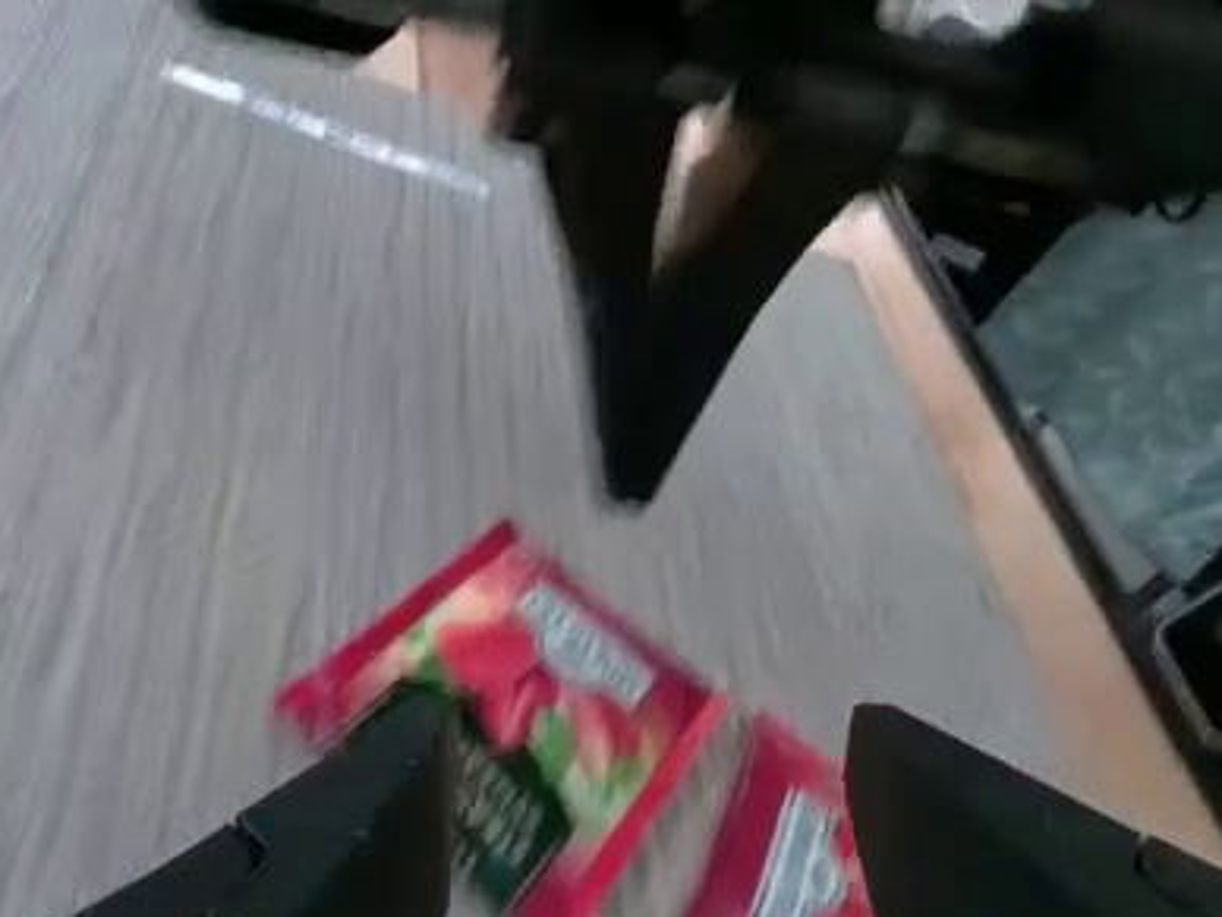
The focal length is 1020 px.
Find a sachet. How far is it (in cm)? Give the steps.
Pixel: (508, 732)
Edges: (395, 609), (641, 834)
Size in the image = sqrt((641 - 395)^2 + (834 - 609)^2) = 333 px
True size: about 6.6 cm
Depth = focal length * true size / size in the image = 1020 * 6.6 / 333 = 20.2 cm
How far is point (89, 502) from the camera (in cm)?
19.2
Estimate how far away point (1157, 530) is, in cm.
233.1
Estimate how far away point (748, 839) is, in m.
0.208
